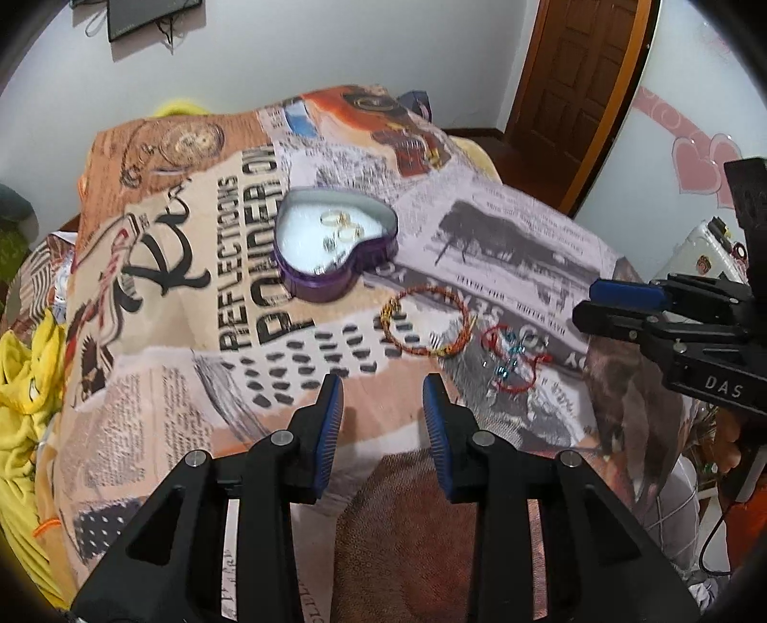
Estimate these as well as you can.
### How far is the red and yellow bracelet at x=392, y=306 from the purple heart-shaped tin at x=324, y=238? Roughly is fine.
Somewhere around 3 inches.

